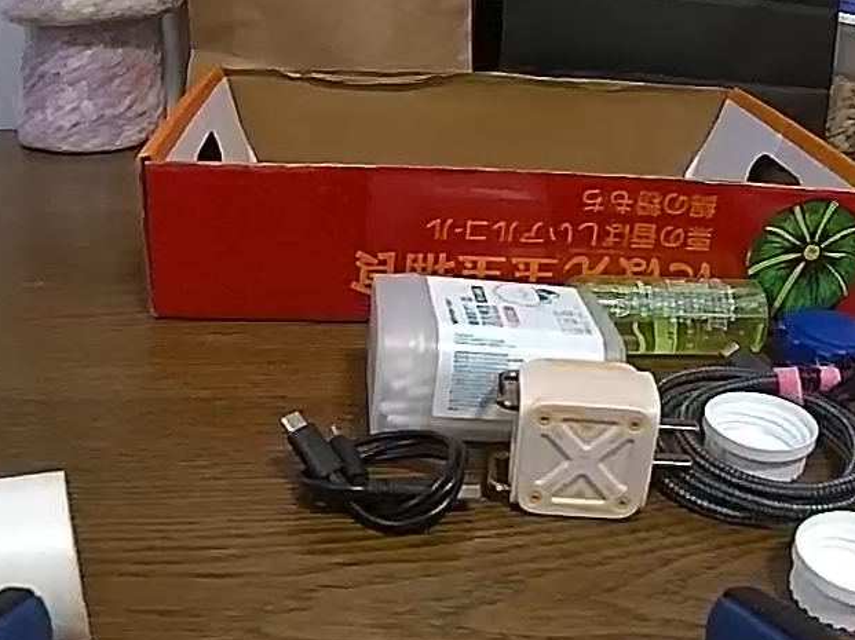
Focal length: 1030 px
Q1. Which side edge, right or left, could the white tape roll reach only after the longer sideways trip?
A1. right

Q2. Is the white tape roll closer to the image's left edge than to its right edge?
A2. yes

